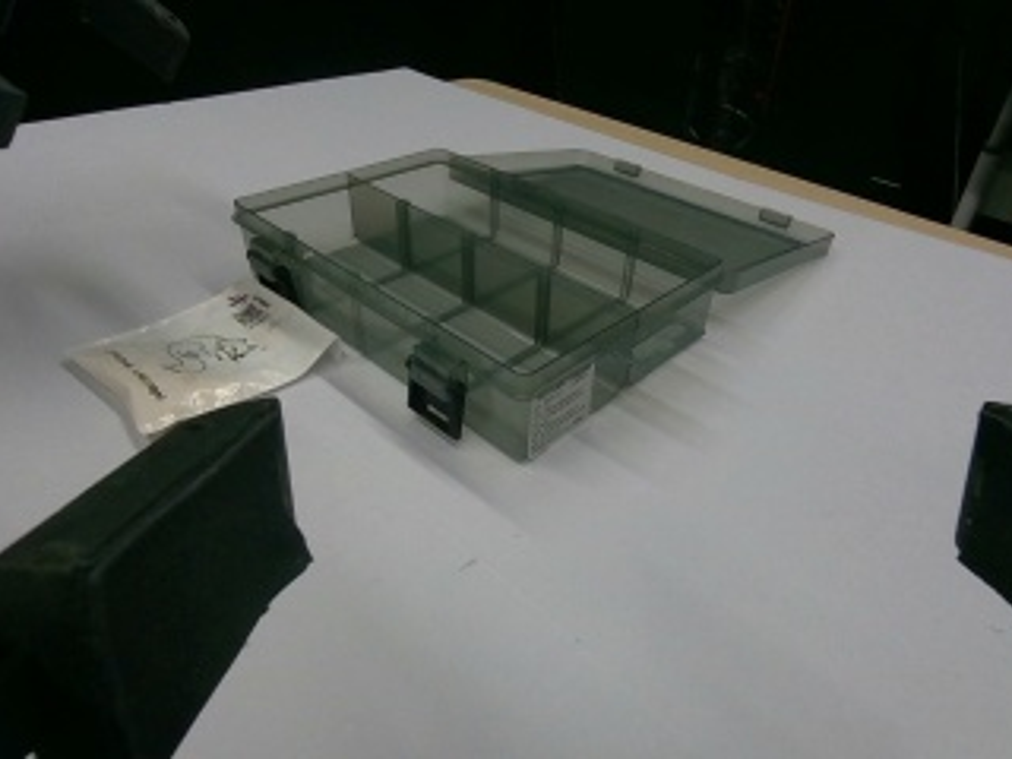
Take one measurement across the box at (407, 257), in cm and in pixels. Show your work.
Real size ≈ 22.2 cm
Edges: (238, 202), (683, 347)
Size in pixels = √((683 − 238)² + (347 − 202)²) = 468 px
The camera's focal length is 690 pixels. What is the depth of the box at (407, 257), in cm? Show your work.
Depth = focal length × real size / size in pixels = 690 × 22.2 / 468 = 32.7 cm
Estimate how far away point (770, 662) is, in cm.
19.3
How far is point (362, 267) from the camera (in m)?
0.36
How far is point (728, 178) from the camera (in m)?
0.51
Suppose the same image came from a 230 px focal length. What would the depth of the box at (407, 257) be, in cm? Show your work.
Depth = focal length × real size / size in pixels = 230 × 22.2 / 468 = 10.9 cm
